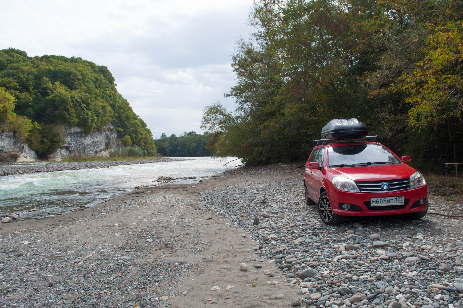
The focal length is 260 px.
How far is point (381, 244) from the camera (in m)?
4.254
